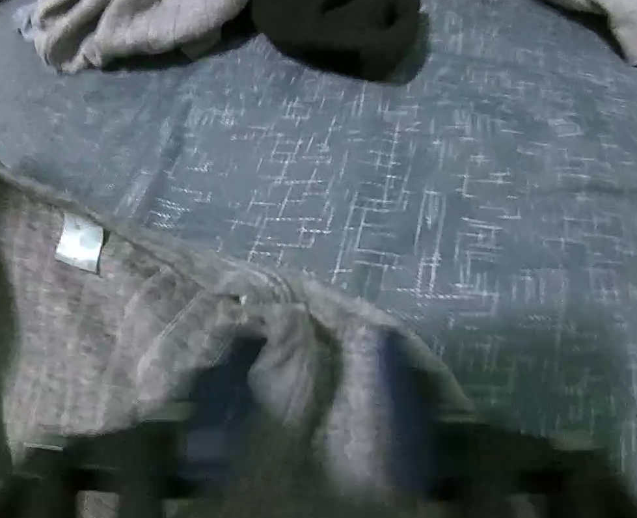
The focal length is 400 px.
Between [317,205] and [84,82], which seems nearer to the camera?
[317,205]

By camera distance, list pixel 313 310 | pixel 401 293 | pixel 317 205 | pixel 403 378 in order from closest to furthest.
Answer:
1. pixel 403 378
2. pixel 313 310
3. pixel 401 293
4. pixel 317 205

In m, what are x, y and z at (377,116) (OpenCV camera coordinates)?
(0.028, -0.067, 0.181)

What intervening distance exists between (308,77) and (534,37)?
152 millimetres

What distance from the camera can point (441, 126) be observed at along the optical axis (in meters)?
0.174

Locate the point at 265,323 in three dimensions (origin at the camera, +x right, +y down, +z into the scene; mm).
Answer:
(-15, 19, 113)

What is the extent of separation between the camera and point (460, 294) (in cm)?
13.8

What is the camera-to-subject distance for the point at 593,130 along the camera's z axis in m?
0.164

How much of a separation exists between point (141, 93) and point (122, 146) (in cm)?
4.6

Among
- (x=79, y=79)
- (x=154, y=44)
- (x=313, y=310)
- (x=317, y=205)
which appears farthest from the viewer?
(x=79, y=79)

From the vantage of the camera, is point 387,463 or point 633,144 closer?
point 387,463

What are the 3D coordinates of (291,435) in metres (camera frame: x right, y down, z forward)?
(-0.007, 0.050, 0.105)

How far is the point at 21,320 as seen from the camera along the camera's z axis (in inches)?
5.77

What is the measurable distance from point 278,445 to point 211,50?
0.756ft

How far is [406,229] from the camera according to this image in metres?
0.152

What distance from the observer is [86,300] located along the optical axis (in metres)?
0.145

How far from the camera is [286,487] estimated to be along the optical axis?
0.338 ft

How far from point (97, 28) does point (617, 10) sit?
1.202 feet

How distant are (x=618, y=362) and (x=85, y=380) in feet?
0.672

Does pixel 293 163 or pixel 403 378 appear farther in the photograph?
pixel 293 163

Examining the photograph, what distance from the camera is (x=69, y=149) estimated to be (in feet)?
0.671

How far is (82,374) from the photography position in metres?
0.134

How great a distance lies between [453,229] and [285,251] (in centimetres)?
6.6
